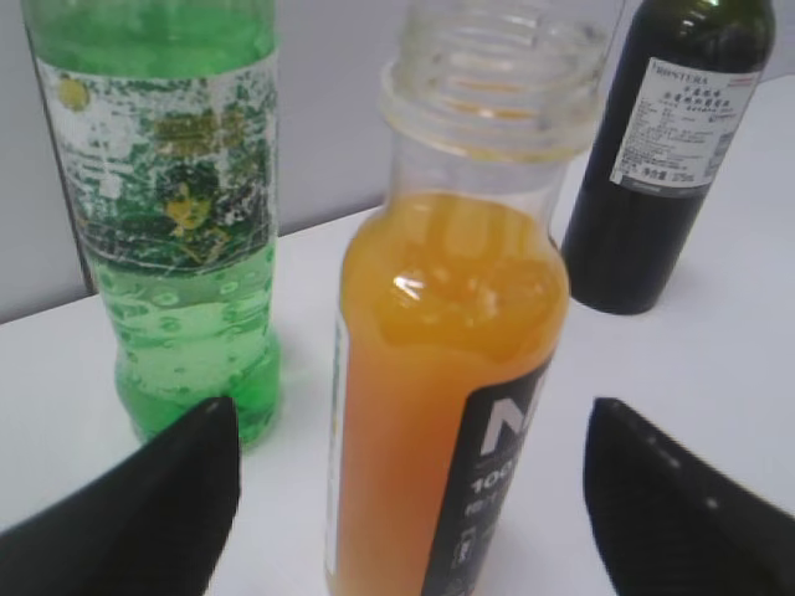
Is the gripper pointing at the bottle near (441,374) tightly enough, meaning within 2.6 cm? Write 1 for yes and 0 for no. 1
